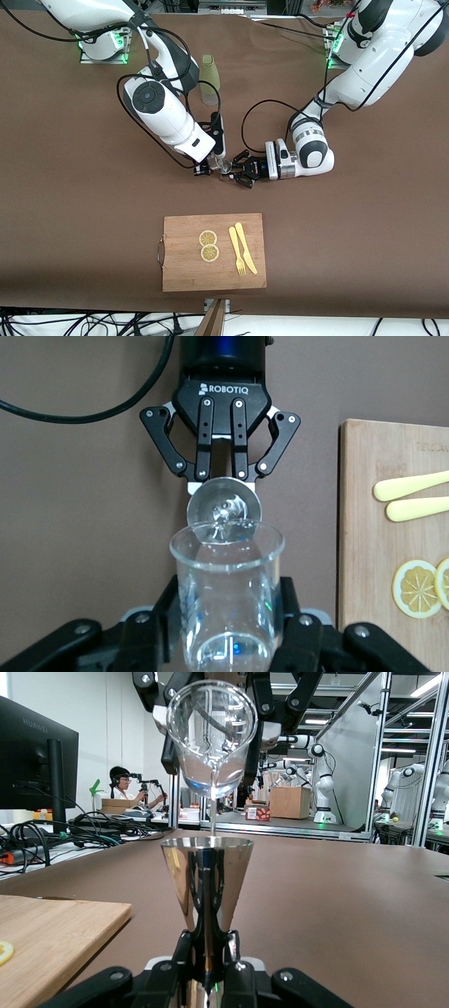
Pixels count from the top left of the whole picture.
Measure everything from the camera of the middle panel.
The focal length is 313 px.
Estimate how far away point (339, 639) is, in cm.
11.1
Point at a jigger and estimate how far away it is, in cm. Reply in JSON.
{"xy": [225, 509], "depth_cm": 21.0}
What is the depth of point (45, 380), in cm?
34.1
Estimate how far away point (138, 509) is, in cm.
33.0
